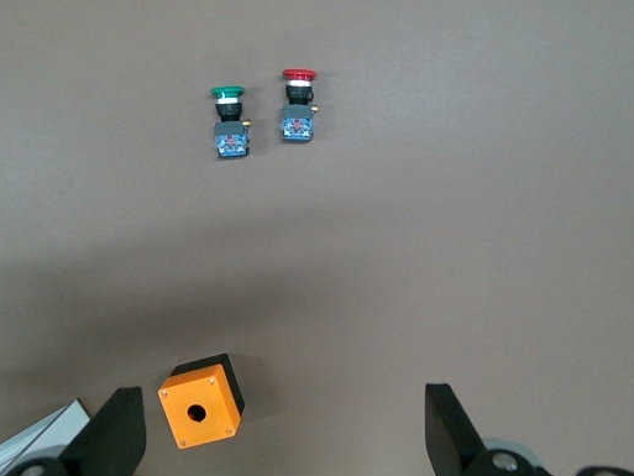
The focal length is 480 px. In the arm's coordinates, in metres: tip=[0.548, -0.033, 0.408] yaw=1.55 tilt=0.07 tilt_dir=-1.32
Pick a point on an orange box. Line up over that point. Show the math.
Orange box: pixel (203, 402)
Spot straight below the gripper: (329, 222)
Gap right in the picture ≈ -0.145 m
Gap up in the picture ≈ -0.200 m
Picture right, in the arm's axes = (cos(yaw), sin(yaw)) = (cos(1.55), sin(1.55)) = (0.021, 1.000)
Picture up, in the arm's axes = (-sin(yaw), cos(yaw)) = (-1.000, 0.021)
Move = gap right × picture right + gap up × picture up = -0.145 × (0.021, 1.000) + (-0.200) × (-1.000, 0.021) = (0.197, -0.149) m
Target = tip + move = (0.548, -0.033) + (0.197, -0.149) = (0.745, -0.182) m
Distance to move = √(0.197² + (-0.149)²) = 0.247 m
Lined up to begin with (within 0.02 m)? 0.247 ≥ 0.02, so no
